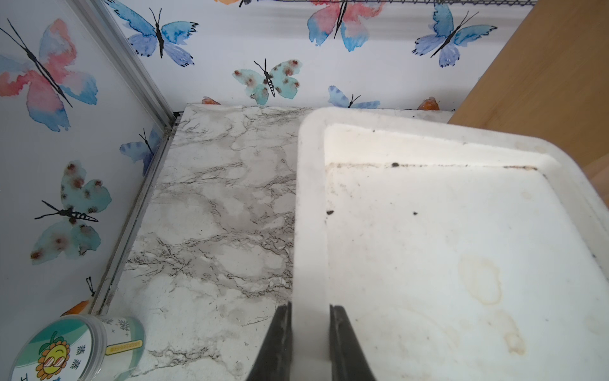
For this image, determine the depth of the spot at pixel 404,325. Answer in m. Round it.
0.10 m
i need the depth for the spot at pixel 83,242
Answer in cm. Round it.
37 cm
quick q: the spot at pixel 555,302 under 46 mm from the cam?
no
